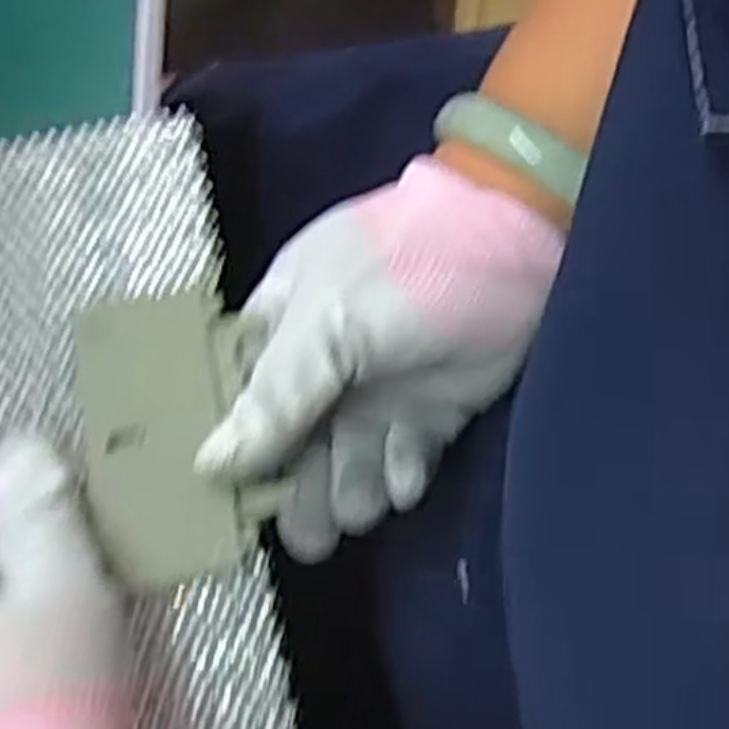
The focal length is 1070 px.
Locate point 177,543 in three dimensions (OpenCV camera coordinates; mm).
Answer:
(-52, 49, 325)

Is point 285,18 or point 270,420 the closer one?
point 270,420

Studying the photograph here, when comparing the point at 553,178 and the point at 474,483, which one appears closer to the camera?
the point at 553,178

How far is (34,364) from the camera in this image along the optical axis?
345mm

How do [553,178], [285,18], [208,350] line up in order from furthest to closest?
1. [285,18]
2. [208,350]
3. [553,178]

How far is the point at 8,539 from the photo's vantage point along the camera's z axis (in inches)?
12.16

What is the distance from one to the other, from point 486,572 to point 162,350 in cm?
11.9

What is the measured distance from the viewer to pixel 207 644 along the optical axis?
326 mm

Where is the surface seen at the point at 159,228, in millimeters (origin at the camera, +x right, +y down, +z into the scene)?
(-64, -45, 348)

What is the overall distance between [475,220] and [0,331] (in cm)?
15.3

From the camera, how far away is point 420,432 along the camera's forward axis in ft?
1.152

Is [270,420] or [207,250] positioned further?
[207,250]

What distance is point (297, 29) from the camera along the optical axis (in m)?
1.127

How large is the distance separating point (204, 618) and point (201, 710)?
24mm

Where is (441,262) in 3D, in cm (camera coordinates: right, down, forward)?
(2.3, -3.0, 30.4)

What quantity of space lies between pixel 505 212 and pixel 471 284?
0.023m

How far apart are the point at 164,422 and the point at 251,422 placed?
34 mm

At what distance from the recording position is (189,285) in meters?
0.343

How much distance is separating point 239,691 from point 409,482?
2.87 inches

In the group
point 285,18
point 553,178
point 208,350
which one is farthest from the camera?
point 285,18

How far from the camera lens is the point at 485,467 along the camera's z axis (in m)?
0.341

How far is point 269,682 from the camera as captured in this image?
323mm

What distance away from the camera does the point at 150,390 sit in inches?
13.28
